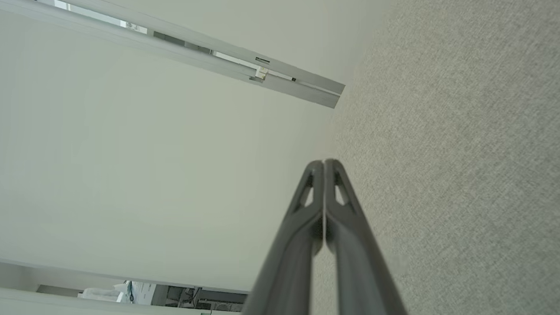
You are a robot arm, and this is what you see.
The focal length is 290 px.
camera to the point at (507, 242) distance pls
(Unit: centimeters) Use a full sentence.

The z-distance from the camera to the point at (507, 242) is 13.9 cm.

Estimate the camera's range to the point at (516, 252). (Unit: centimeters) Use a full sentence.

From the lens, the point at (516, 252) is about 13.5 cm away.

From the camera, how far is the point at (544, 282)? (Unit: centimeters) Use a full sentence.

In this image, the depth of the point at (544, 282) is roughly 12.1 cm.

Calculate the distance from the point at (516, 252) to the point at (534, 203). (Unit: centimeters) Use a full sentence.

The point at (516, 252) and the point at (534, 203) sit about 2.7 cm from each other.

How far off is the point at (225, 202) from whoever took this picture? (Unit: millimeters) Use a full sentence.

Seen from the camera, the point at (225, 202) lies at a depth of 1044 mm.

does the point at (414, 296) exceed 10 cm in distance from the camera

yes

